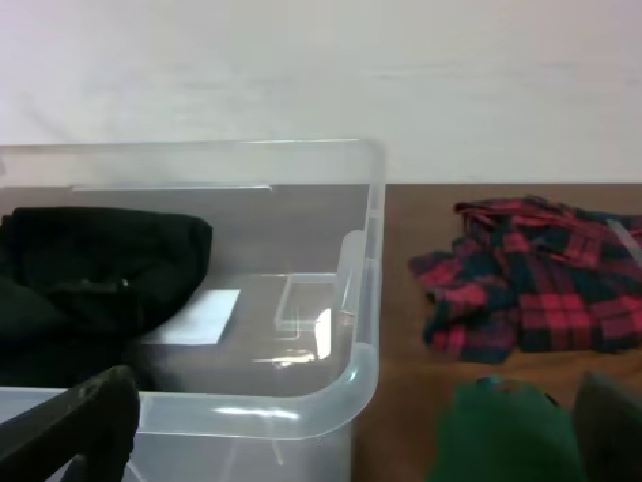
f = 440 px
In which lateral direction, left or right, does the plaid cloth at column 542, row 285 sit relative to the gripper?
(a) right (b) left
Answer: (a) right
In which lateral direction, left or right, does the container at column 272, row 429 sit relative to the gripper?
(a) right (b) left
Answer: (b) left
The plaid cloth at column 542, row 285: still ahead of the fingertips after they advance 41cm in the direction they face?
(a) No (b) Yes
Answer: (a) No
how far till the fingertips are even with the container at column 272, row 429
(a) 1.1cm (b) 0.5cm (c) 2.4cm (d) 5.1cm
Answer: (c) 2.4cm
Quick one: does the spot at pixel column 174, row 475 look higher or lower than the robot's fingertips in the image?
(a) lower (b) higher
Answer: (a) lower
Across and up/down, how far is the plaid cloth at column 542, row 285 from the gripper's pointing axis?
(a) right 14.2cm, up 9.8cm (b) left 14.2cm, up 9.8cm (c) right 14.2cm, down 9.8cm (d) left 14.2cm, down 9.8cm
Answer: (c) right 14.2cm, down 9.8cm
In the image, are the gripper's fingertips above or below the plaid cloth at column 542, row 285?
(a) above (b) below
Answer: (b) below
